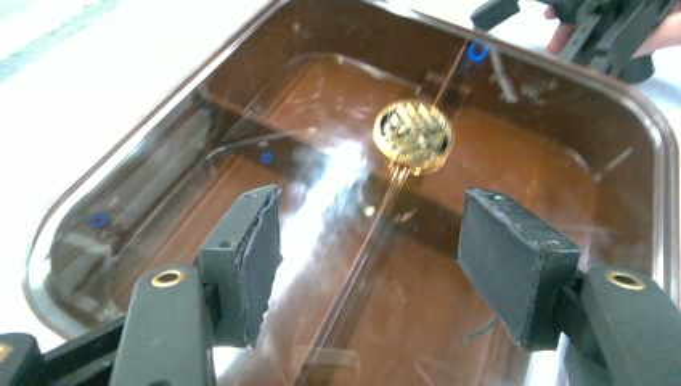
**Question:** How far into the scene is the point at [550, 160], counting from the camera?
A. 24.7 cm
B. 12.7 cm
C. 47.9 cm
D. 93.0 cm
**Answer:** A. 24.7 cm

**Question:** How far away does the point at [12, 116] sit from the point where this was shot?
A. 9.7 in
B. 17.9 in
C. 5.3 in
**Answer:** A. 9.7 in

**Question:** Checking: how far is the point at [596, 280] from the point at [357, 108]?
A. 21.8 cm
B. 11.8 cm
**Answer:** A. 21.8 cm

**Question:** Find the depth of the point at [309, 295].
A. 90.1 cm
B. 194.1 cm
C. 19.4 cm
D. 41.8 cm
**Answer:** C. 19.4 cm

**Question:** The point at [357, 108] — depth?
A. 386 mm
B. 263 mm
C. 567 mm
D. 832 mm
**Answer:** B. 263 mm

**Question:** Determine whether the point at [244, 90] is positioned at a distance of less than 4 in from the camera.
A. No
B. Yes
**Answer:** A. No

